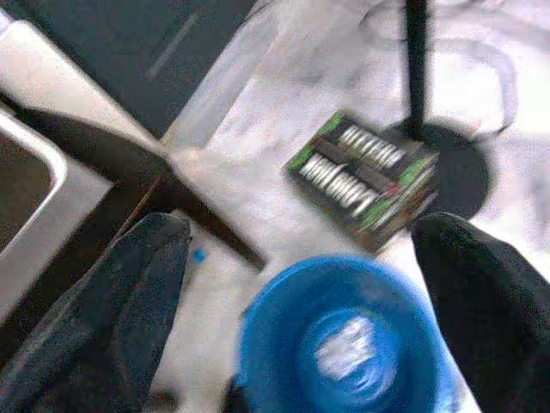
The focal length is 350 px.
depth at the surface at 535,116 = 724 mm.
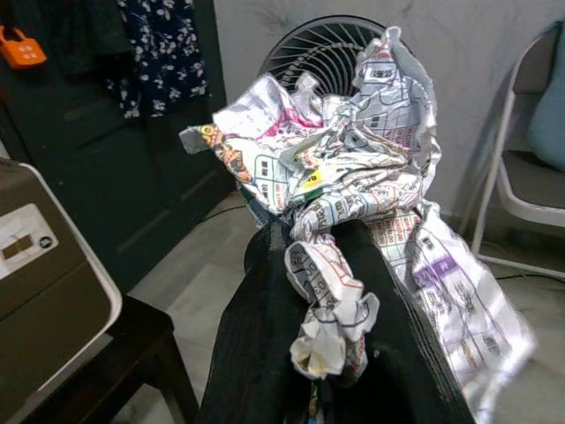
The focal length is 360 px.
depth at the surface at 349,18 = 487 mm.
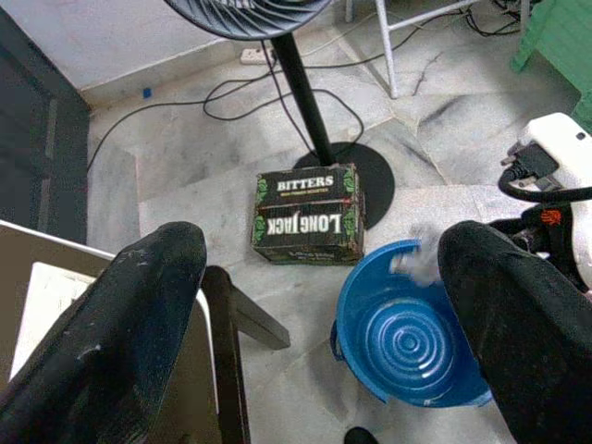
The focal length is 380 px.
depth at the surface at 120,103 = 1257 mm.
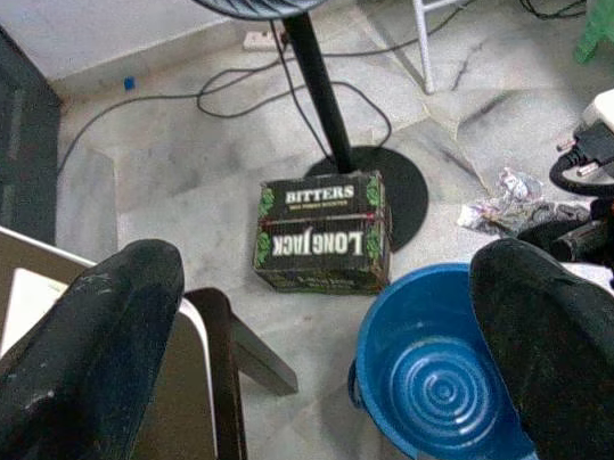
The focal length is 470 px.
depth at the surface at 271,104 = 1165 mm.
